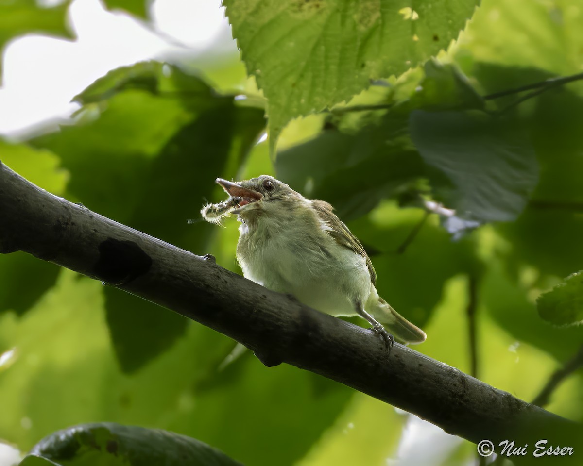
is the large green leaf at pixel (152, 174) thinner than 160 millimetres across
Answer yes or no. Yes.
is the small green bird at pixel (306, 253) thinner than 20 millimetres across
Answer yes or no. No.
what is distance between the thin twig at pixel (472, 323) and the small green bird at pixel (306, 253)
Answer in mm. Digits only. 84
Along its longest axis, how long is the large green leaf at pixel (152, 174) (mm)? Digits only. 122
